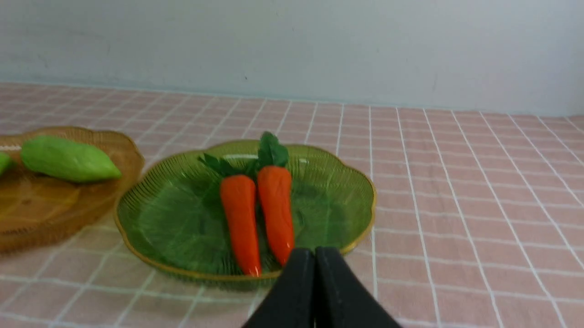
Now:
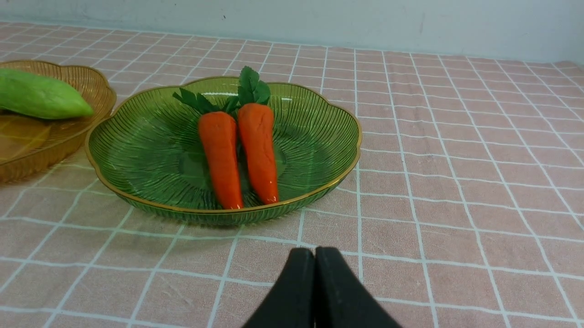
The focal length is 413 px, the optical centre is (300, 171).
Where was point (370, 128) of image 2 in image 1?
[385, 186]
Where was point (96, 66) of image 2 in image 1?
[124, 128]
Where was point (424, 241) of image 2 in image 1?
[440, 305]
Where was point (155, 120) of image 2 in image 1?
[179, 182]
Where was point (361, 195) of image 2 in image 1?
[377, 256]
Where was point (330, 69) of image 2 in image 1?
[346, 126]
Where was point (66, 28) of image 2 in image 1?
[98, 90]
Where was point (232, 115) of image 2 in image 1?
[252, 178]
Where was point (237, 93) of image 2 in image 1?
[257, 155]
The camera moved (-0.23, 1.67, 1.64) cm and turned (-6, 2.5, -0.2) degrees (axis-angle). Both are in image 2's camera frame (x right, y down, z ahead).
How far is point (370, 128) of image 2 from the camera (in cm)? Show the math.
Same point in image 1: (385, 186)
Lens distortion: small
With the camera's turn undone = (385, 186) rotated by (6, -2.5, 0.2) degrees = (367, 143)
Disparity in y = 143 − 128 = 15 px
Pixels from centre = 143 − 171 = -28 px
Depth = (focal length × move down − pixels from centre × move ahead) / disparity = (413 × 1.67 − (-28) × 1.64) / 15 = (689.71 − (-45.92)) / 15 = 735.63 / 15 = 49.0 cm
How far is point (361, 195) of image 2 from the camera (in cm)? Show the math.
Same point in image 1: (377, 256)
Lens distortion: small
With the camera's turn undone = (377, 256) rotated by (6, -2.5, 0.2) degrees = (357, 211)
Disparity in y = 211 − 195 = 16 px
Pixels from centre = 211 − 171 = 40 px
Depth = (focal length × move down − pixels from centre × move ahead) / disparity = (413 × 1.67 − 40 × 1.64) / 16 = (689.71 − 65.6) / 16 = 624.11 / 16 = 39.0 cm
